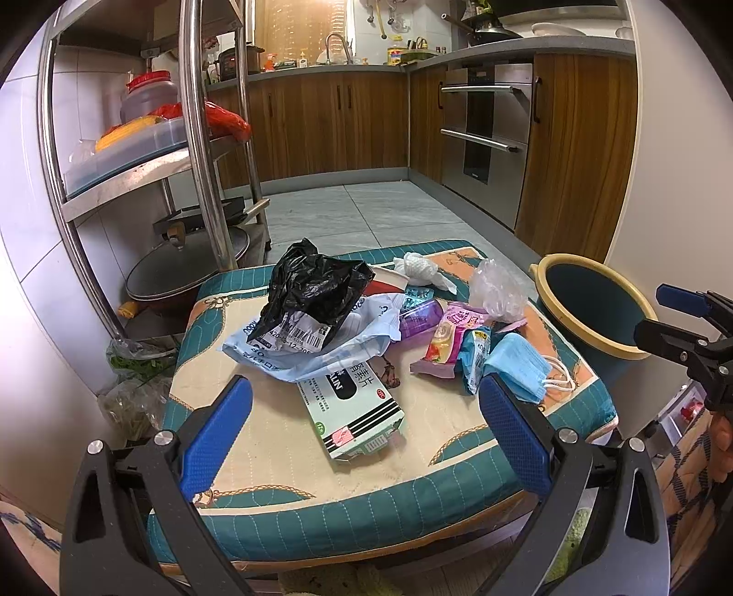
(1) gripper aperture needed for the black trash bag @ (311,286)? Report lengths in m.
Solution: 0.078
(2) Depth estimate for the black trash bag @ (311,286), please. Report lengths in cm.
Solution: 25.4
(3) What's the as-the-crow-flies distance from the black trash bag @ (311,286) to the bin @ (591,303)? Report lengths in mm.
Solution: 540
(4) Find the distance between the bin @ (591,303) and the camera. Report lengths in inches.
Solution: 17.1
